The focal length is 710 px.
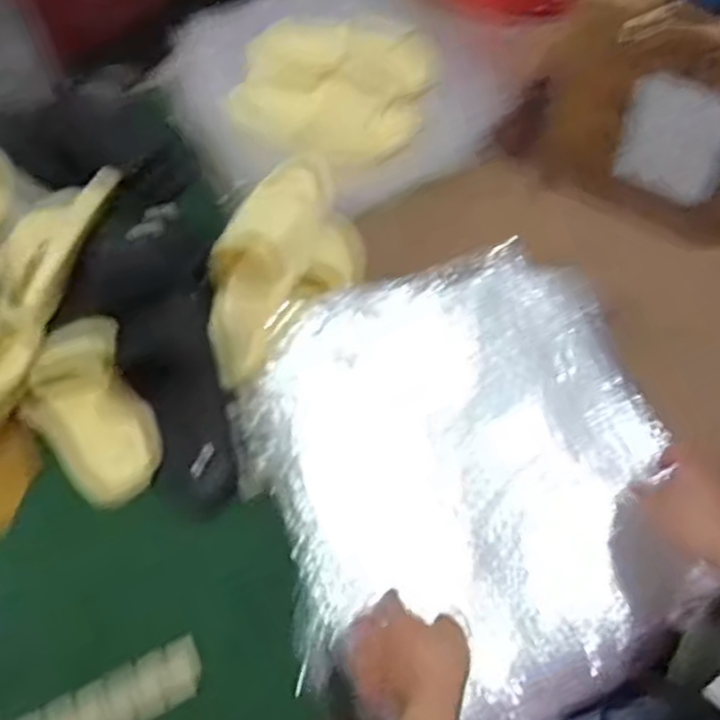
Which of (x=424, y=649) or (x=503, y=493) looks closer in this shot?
(x=424, y=649)

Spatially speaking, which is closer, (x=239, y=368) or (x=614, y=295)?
(x=239, y=368)

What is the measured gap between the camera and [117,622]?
0.686m

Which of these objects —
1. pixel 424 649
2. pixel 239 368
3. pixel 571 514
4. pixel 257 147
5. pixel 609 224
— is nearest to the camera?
pixel 424 649

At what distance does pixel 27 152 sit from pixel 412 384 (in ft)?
1.738

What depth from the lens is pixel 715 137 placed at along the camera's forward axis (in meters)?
0.689

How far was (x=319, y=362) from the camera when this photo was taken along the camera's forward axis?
71.6cm

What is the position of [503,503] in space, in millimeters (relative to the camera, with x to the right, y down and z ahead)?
(135, 135, 662)

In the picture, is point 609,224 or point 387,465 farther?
point 609,224

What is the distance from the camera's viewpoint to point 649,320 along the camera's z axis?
32.09 inches

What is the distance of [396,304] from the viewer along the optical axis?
2.482ft

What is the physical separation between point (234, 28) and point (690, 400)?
778 millimetres

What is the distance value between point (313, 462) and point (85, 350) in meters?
0.279

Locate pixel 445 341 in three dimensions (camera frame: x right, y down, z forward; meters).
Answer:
(0.087, -0.019, 0.720)

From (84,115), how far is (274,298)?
0.366 meters

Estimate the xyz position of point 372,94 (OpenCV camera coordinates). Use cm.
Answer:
(1.6, -32.6, 88.5)

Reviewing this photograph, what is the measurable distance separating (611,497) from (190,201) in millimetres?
596

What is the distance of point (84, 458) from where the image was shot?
0.748 meters

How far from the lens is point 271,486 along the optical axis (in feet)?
2.276

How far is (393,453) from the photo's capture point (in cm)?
68.0

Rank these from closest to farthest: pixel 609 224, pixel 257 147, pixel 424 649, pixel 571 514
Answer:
1. pixel 424 649
2. pixel 571 514
3. pixel 609 224
4. pixel 257 147

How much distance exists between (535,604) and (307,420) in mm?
269

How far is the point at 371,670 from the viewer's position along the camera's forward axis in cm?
56.2
